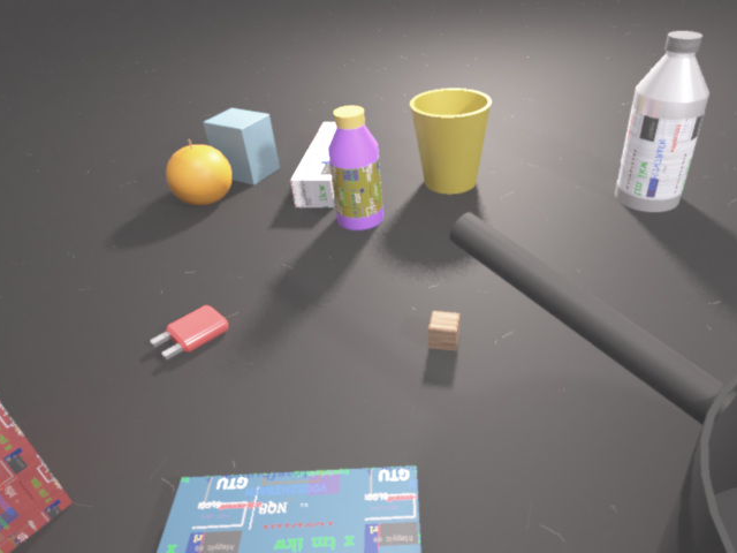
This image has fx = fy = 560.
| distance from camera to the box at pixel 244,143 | 27.1 inches |
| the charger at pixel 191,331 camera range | 18.9 inches |
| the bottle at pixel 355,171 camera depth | 22.5 inches |
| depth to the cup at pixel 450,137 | 24.0 inches |
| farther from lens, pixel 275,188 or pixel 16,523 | Pixel 275,188 |
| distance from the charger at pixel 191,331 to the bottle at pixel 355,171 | 8.9 inches |
